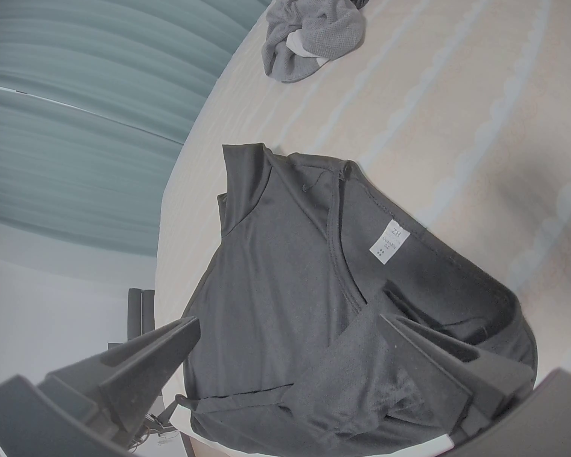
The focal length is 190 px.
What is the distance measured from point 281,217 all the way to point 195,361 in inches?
15.50

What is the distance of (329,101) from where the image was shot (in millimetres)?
223

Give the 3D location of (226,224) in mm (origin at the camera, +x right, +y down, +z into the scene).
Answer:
(-103, -6, 329)

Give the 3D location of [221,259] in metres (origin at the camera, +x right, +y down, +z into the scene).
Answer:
(-0.114, 0.056, 0.334)

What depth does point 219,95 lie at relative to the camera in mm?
732

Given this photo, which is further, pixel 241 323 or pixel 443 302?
pixel 241 323

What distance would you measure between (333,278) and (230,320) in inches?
7.97

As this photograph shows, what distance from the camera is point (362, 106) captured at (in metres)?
0.186

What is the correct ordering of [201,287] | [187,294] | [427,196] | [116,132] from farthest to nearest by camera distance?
[116,132], [187,294], [201,287], [427,196]

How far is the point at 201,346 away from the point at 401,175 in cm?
45.4

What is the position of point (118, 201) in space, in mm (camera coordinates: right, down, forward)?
(-1643, -250, 1525)

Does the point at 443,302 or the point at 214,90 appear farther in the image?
the point at 214,90

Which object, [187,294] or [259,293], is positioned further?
[187,294]

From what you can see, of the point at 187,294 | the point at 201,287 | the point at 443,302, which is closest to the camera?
the point at 443,302

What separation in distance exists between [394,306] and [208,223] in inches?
16.08

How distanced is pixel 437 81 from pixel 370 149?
0.321 ft

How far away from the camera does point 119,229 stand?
5.776 ft

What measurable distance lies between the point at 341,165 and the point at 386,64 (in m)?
0.141

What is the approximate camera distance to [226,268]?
32.0 centimetres

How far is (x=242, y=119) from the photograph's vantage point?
0.423m

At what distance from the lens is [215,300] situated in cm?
33.3

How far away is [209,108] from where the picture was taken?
2.638 ft

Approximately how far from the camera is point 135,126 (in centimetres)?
113.1
